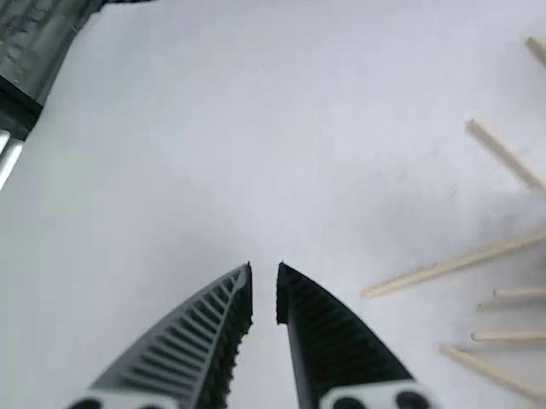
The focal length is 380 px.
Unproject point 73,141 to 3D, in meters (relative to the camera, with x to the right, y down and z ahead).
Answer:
(-0.222, -0.069, 0.430)

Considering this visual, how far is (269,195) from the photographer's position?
1.015ft

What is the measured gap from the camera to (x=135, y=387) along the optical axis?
0.080m

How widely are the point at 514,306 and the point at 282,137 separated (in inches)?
8.07

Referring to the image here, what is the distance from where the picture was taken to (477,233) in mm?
241

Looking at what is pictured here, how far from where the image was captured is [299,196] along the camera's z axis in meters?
0.299

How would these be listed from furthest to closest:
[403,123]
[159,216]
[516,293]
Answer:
1. [159,216]
2. [403,123]
3. [516,293]

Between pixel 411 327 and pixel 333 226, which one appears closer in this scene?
pixel 411 327

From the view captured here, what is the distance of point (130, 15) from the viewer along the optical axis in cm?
50.4

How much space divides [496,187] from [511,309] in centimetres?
7.8

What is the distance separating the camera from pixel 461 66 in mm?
298

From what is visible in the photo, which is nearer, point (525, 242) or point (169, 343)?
point (169, 343)

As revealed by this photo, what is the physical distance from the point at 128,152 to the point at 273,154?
16.1 centimetres

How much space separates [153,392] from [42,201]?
1.293ft

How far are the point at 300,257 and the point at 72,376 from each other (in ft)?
0.660

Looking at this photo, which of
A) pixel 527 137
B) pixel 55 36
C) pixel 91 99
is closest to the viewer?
pixel 527 137

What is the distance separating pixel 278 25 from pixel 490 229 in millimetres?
284

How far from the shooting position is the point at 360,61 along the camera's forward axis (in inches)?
13.23

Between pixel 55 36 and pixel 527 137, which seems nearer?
pixel 527 137

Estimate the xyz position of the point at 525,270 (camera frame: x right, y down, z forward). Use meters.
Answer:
(0.146, 0.038, 0.224)

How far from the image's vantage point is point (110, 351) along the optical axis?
0.980 ft

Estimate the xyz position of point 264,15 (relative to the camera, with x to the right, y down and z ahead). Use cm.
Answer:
(-1.0, -20.0, 40.9)

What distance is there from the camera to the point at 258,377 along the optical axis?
0.251 m
